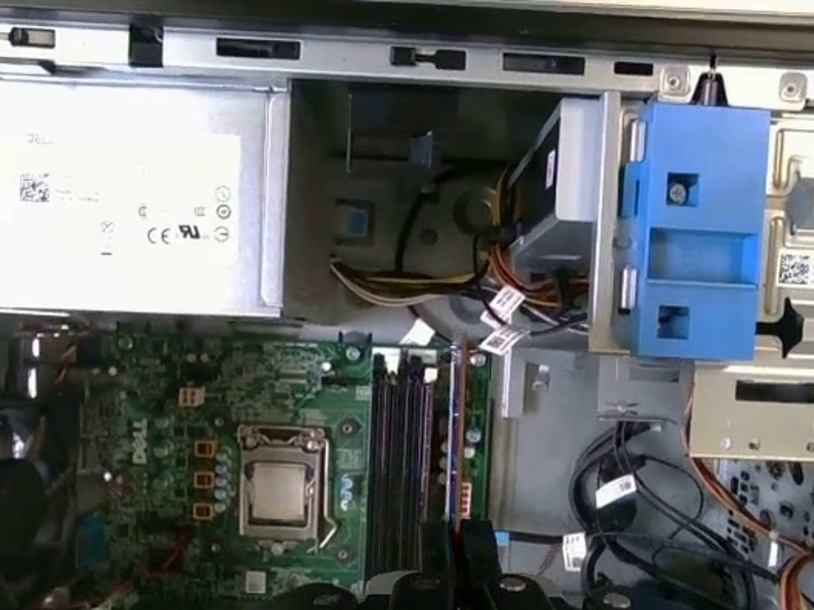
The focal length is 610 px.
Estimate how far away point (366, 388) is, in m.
0.36
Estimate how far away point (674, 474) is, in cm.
37.6
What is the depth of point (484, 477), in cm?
36.8
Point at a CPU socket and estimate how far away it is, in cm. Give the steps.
Position in the image: (281, 459)
Opposite edges: (283, 427), (283, 539)
Size in pixels = 539 - 427 = 112 px
True size: about 6.6 cm
Depth = focal length * true size / size in pixels = 610 * 6.6 / 112 = 35.9 cm
